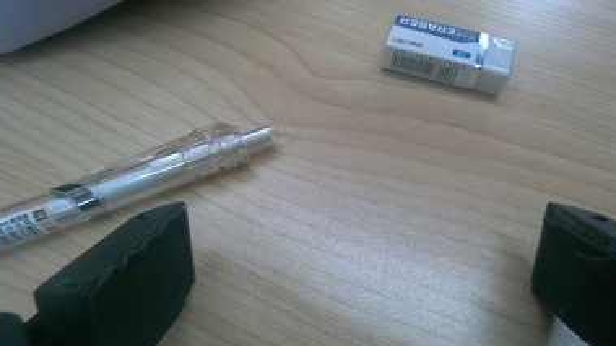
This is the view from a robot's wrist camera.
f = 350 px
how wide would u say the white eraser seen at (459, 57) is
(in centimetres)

1.9 cm, roughly.

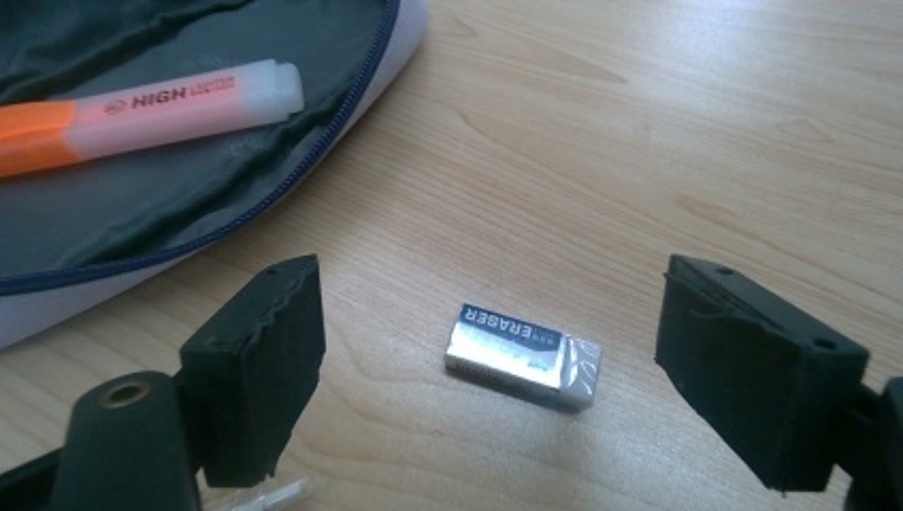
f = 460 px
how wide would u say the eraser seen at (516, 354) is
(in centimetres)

2.0 cm, roughly.

